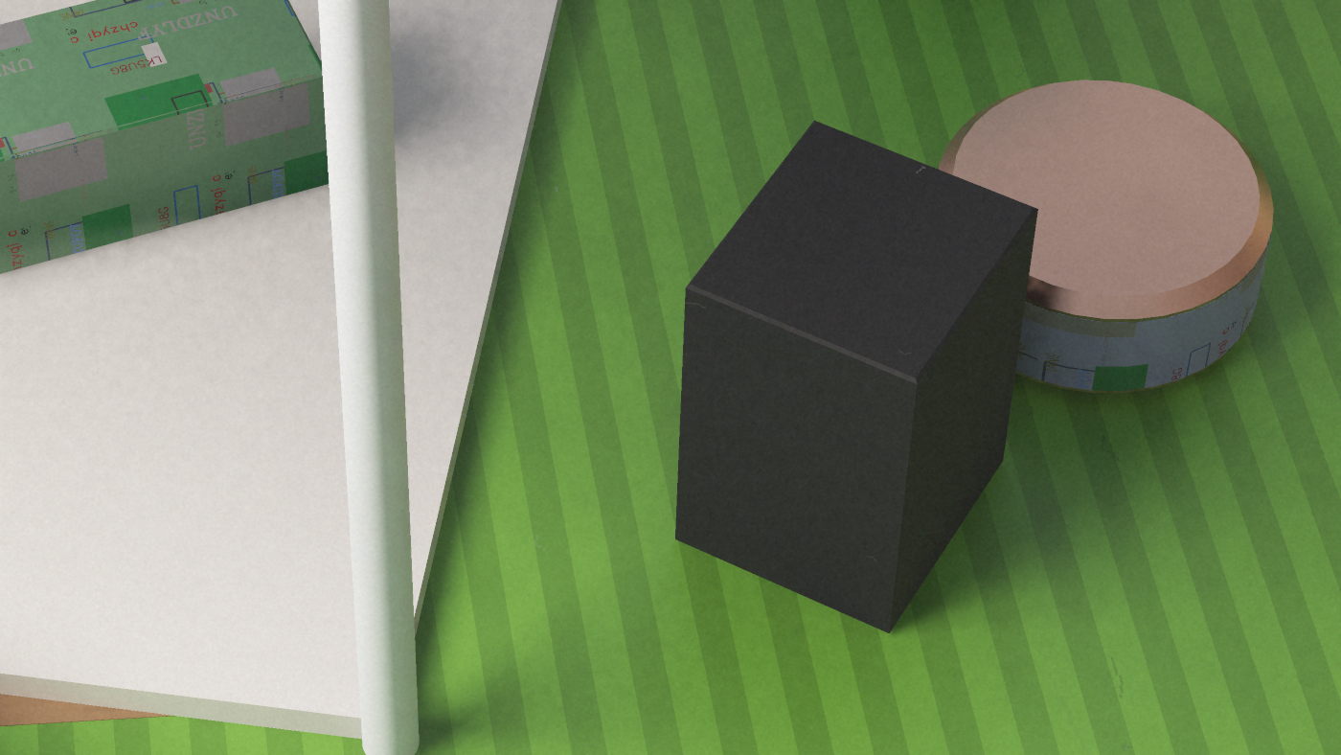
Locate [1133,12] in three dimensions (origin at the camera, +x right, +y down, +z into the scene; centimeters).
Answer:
(12.8, -10.1, 102.9)

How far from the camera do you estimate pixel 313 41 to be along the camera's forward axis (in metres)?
1.001

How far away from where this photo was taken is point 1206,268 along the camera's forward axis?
91.4 centimetres

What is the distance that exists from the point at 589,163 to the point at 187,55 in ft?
0.371

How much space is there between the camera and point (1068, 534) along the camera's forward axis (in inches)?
35.50

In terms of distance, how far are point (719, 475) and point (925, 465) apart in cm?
5.2

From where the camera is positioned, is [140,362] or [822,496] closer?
[822,496]

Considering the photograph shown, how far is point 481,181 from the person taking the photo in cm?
96.6

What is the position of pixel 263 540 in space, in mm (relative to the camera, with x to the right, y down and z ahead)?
(-97, 39, 883)

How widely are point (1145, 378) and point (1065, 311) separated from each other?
0.032 meters

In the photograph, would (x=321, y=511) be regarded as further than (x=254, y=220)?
No

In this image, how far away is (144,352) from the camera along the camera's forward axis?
3.028 feet

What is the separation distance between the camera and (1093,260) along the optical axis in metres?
0.915

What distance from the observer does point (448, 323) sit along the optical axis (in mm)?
932

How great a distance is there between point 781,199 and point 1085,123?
0.130 metres

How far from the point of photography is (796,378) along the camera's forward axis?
2.733 feet
